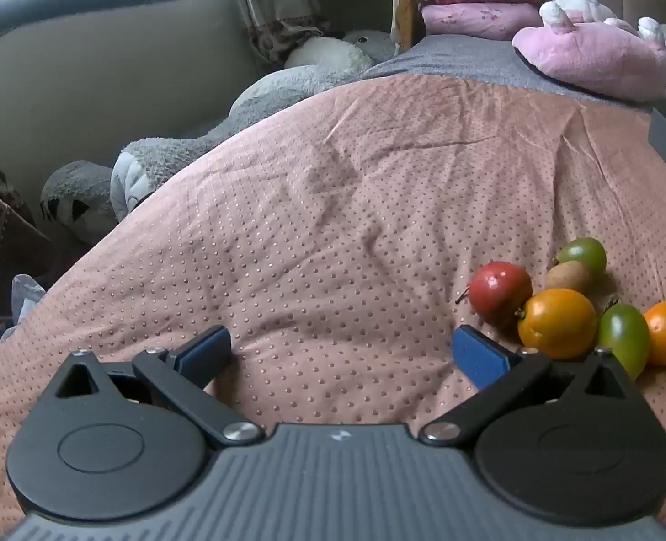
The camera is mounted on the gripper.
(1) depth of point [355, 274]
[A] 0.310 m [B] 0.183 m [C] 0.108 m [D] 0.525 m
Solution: B
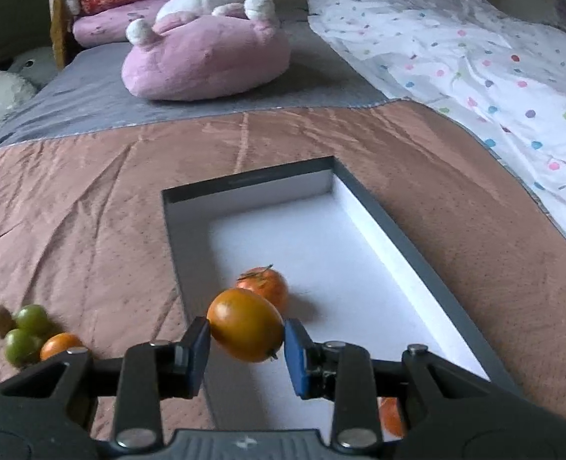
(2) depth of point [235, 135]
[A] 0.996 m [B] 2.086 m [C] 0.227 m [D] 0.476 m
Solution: D
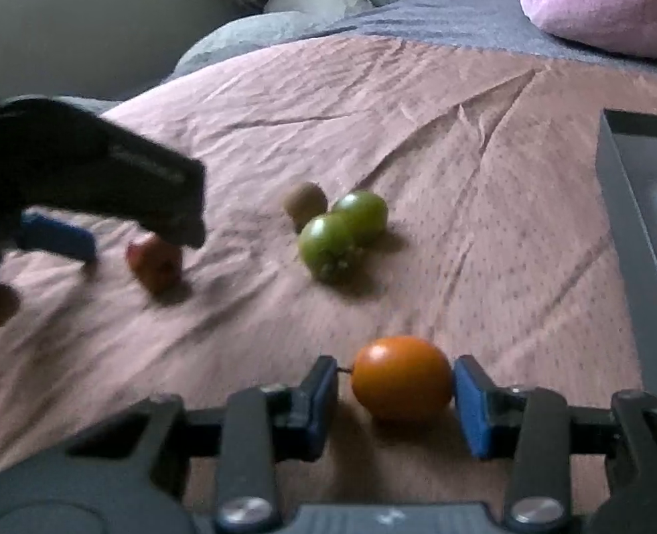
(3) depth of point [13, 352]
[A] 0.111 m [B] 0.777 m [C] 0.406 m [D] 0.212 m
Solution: D
